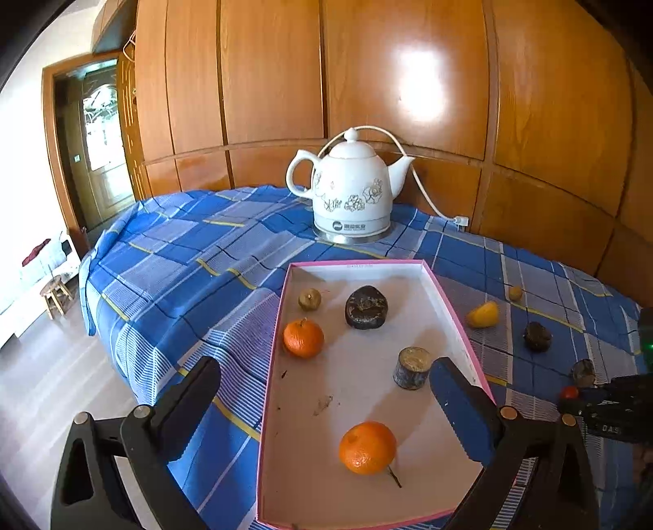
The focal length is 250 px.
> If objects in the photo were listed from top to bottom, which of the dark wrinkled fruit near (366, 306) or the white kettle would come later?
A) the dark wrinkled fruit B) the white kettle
A
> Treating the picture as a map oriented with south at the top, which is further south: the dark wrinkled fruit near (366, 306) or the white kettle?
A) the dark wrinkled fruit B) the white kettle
B
